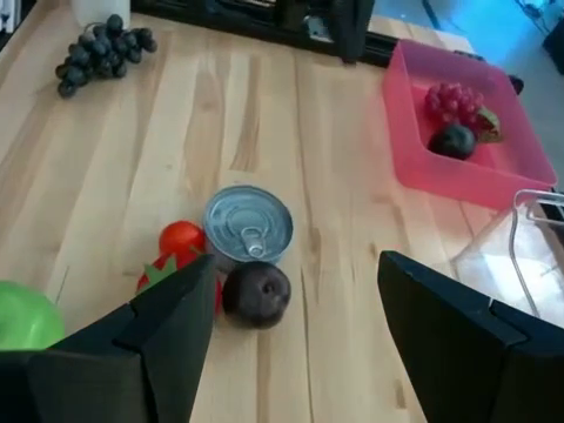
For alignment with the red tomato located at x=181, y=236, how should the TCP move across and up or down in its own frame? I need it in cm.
8.8 left, 8.5 down
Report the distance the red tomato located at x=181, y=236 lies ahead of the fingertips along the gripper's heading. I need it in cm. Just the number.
20.8
